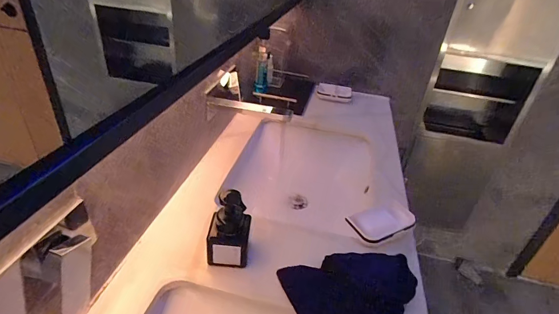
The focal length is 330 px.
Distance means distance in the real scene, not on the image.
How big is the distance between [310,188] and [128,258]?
26.24 inches

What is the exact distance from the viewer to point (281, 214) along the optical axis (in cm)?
108.0

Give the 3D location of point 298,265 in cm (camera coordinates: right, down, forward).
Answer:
(3.2, 18.9, 56.7)

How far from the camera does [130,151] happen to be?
0.525m

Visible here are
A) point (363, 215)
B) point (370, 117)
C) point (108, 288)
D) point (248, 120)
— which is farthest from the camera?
point (370, 117)

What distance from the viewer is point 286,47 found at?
4.564 feet

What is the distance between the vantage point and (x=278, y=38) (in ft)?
4.433

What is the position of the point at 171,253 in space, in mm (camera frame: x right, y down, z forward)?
(-189, 169, 572)

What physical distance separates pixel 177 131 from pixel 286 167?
19.89 inches

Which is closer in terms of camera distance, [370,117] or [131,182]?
[131,182]

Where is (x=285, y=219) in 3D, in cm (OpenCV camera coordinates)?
(2.0, 20.8, 108.6)

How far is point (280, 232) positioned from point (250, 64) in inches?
27.59

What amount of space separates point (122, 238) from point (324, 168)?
0.718 metres

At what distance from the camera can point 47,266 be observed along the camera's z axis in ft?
1.269

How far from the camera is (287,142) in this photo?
1.090 m

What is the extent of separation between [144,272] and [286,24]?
3.308 ft

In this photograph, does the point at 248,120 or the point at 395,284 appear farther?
the point at 248,120

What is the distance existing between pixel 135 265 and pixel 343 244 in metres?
0.373

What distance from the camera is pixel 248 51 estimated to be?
1105 mm

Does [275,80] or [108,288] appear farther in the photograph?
[275,80]

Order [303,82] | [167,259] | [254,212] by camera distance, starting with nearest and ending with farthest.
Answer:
[167,259]
[254,212]
[303,82]

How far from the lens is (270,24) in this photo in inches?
50.36

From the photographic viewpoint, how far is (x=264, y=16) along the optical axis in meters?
1.146
